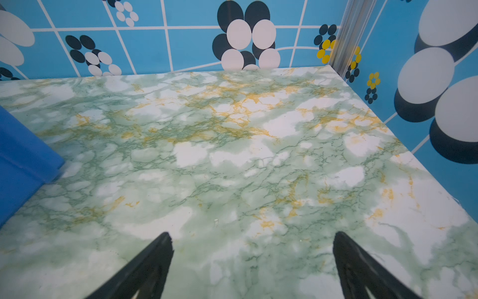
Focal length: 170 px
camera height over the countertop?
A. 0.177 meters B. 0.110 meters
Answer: A
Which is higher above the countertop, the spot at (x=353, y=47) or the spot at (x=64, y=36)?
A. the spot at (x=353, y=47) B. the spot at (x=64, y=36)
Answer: B
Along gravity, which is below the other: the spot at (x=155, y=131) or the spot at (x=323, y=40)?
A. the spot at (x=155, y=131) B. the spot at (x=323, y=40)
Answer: A
